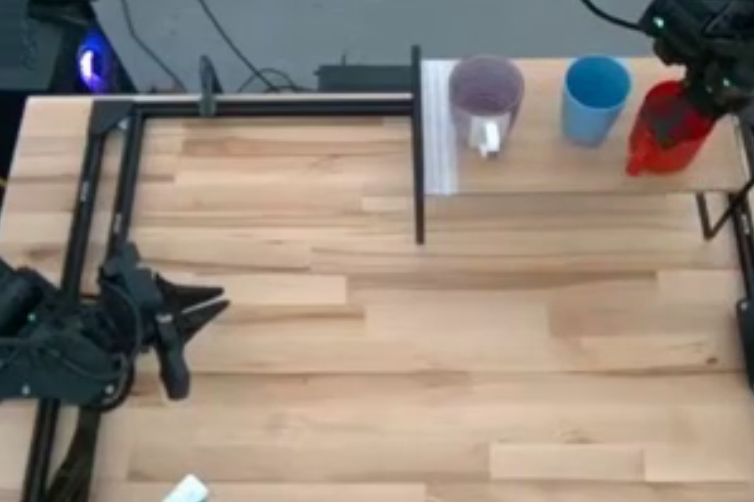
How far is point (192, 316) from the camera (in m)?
0.880
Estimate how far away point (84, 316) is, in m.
0.833
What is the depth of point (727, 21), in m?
0.720
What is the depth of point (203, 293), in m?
0.911
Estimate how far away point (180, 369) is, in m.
0.823
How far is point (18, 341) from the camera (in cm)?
77.5
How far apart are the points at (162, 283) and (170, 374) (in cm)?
10.9
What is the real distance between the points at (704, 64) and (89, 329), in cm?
68.0
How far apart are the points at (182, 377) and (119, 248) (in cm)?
17.1
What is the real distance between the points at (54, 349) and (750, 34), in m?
0.679
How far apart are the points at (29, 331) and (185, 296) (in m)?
0.171
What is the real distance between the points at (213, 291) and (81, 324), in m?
0.144
